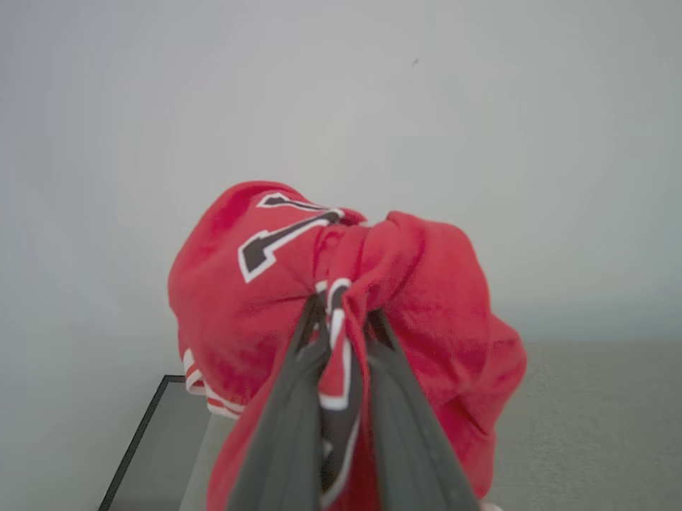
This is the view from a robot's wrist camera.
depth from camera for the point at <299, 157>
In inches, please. 17.1
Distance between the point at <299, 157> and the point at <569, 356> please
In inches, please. 16.9
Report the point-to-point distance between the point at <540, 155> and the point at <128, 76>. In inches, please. 19.5
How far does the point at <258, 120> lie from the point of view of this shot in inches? 16.1
